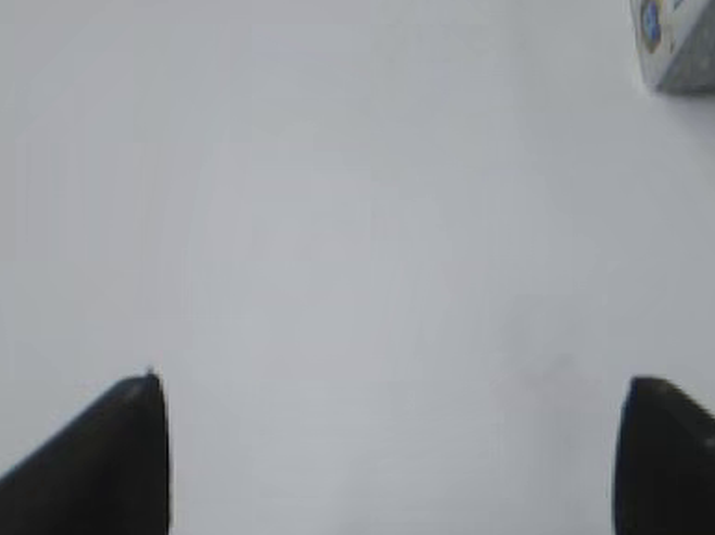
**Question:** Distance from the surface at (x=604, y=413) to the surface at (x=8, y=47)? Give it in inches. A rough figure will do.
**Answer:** 10 inches.

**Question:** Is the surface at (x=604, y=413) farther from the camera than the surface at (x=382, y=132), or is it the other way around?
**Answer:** The surface at (x=382, y=132).

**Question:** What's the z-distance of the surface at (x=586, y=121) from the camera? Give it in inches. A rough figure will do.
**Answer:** 13 inches.

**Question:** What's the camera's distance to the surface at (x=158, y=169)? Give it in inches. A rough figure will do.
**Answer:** 13 inches.

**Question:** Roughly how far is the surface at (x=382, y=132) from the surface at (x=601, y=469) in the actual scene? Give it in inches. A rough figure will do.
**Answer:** 5 inches.

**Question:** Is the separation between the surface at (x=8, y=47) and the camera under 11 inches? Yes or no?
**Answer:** No.

